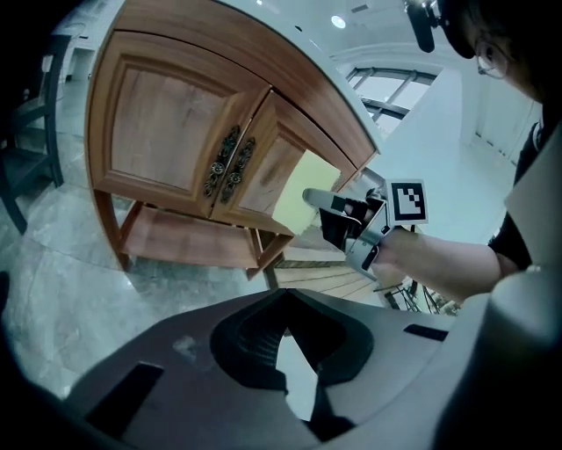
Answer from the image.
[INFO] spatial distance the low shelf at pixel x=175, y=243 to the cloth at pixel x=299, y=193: 19.0 inches
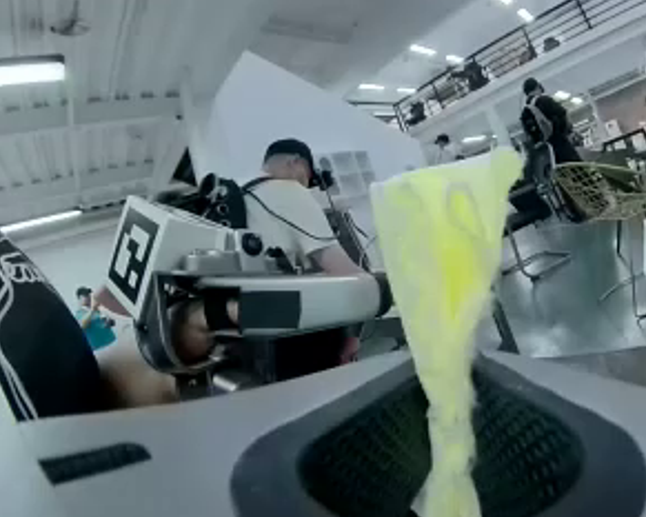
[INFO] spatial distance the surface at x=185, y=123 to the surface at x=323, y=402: 136.5 inches
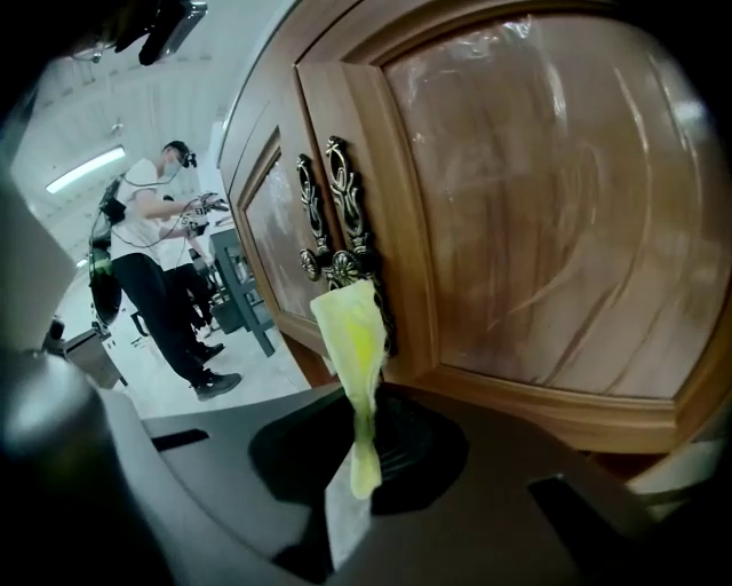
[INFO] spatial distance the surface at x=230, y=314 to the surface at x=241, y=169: 71.6 inches
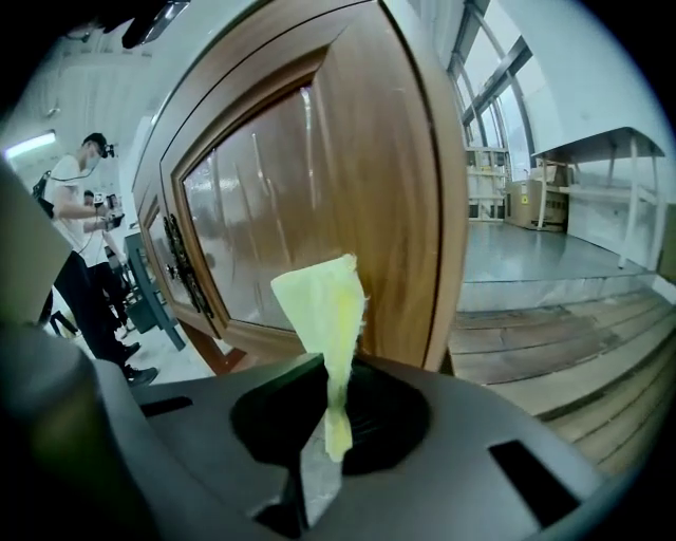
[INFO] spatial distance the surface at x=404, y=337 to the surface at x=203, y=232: 8.0 inches
